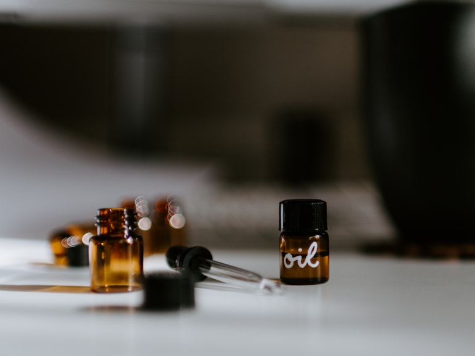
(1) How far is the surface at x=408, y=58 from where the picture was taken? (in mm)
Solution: 373 mm
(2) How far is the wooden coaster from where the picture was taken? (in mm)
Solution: 375 mm
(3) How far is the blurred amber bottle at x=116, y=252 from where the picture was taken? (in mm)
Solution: 308 mm
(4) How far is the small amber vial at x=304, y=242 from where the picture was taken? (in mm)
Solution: 316 mm
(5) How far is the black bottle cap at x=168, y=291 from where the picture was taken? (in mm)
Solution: 273 mm
